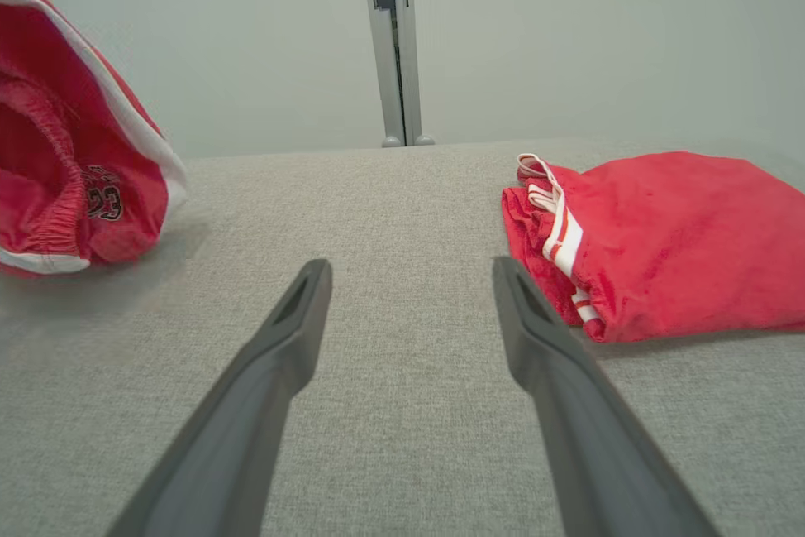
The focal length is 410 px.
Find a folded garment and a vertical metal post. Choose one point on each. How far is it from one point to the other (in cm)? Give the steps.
Folded garment: pixel (694, 239), depth: about 23.8 cm
Vertical metal post: pixel (393, 40), depth: about 73.5 cm
Difference across the image: about 39.8 cm
Depth difference = 73.5 - 23.8 = 49.7 cm
Straight-line distance = sqrt(difference across the image^2 + depth difference^2) = sqrt(39.8^2 + 49.7^2) = 63.7 cm
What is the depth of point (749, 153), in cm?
41.2
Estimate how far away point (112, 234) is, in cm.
27.3
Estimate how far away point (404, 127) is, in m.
0.825
